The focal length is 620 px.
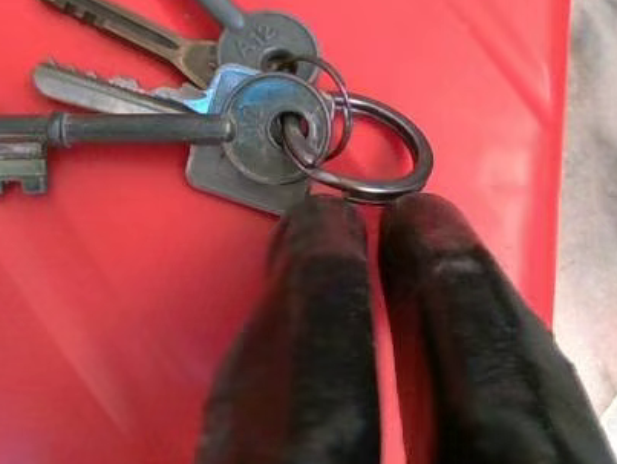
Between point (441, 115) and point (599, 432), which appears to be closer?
point (599, 432)

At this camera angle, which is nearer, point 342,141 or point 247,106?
point 247,106

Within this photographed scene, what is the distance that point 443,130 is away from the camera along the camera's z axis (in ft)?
0.414

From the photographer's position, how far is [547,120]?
129mm

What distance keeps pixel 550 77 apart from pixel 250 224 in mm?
73

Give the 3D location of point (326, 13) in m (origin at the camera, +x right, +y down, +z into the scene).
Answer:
(0.004, -0.044, 0.121)

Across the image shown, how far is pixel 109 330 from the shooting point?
0.101 m

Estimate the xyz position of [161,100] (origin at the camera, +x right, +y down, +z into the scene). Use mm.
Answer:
(-25, -22, 103)

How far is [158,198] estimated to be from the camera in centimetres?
10.7

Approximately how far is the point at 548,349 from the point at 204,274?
0.058 meters

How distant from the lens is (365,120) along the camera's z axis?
0.423 feet

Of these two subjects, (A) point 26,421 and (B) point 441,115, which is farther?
(B) point 441,115

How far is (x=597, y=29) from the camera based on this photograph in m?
0.652

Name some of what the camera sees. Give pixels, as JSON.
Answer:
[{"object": "key ring", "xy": [381, 149]}]

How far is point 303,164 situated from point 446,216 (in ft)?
0.087

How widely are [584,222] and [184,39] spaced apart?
0.582m

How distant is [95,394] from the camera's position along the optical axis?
102 millimetres

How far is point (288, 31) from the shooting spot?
110mm
